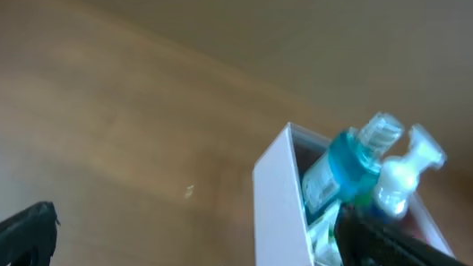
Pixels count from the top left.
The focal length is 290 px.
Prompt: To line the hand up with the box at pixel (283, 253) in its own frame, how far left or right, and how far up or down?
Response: Shift 3.3 inches to the right and 6.8 inches down.

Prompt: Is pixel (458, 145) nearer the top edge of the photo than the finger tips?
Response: Yes.

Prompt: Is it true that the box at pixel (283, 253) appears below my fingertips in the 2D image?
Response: Yes.

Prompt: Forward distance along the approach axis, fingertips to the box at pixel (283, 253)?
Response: 4.8 inches in the pointing direction.

